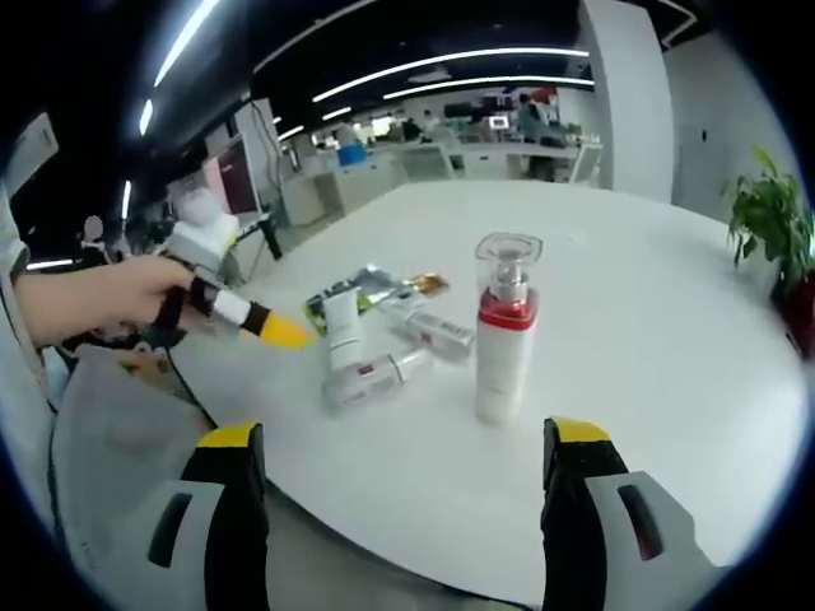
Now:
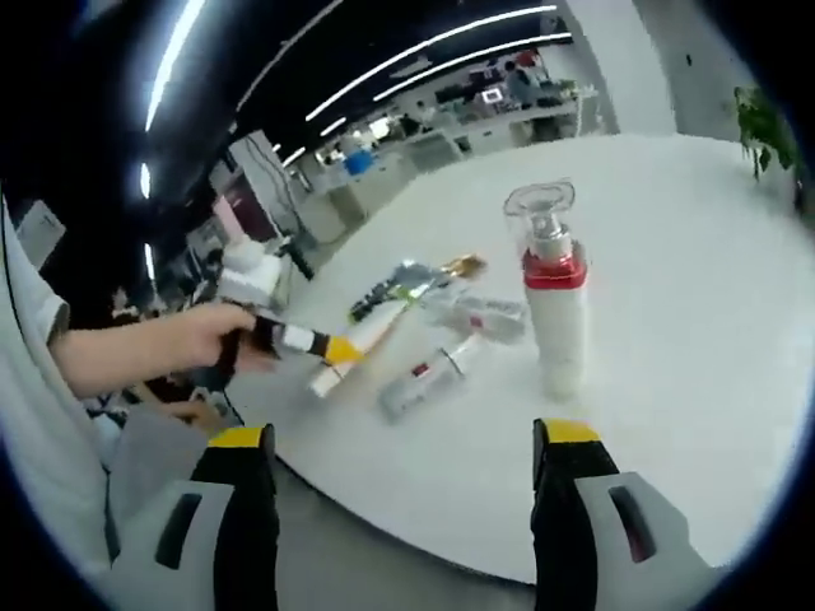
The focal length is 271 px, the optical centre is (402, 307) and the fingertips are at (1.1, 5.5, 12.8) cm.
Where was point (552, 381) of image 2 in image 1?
[484, 406]
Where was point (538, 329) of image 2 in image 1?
[480, 358]
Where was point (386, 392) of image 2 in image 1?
[330, 384]
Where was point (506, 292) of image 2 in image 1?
[460, 316]
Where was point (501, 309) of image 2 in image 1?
[452, 332]
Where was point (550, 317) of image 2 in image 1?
[493, 351]
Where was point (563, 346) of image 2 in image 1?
[499, 379]
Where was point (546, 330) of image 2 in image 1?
[488, 362]
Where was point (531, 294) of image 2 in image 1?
[481, 328]
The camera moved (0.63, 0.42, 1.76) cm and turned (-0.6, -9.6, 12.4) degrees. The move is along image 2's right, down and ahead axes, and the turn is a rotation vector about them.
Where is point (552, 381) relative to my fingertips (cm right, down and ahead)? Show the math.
Match in image 1: (484, 406)
Lens distortion: too large to triangulate
Depth ≈ 18.9 cm
Right of the camera ≈ 12.1 cm
Down from the camera ≈ 6.0 cm
From the fingertips = (right, down, depth) - fingertips = (12.1, 6.0, 18.9) - (1.1, 5.5, 12.8) = (11.0, 0.5, 6.1) cm
Between the fingers? no
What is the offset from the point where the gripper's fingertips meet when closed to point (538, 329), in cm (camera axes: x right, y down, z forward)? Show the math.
Match in image 1: (480, 358)
Lens distortion: small
Without the rotation = (480, 358) rotated by (0.6, 9.6, -12.4) degrees = (541, 334)
Disparity in y = 334 - 329 = 5 px, too small to triangulate
Depth ≈ 16.1 cm
Right of the camera ≈ 8.9 cm
Down from the camera ≈ 1.4 cm
From the fingertips = (right, down, depth) - fingertips = (8.9, 1.4, 16.1) - (1.1, 5.5, 12.8) = (7.8, -4.1, 3.3) cm
Between the fingers? no
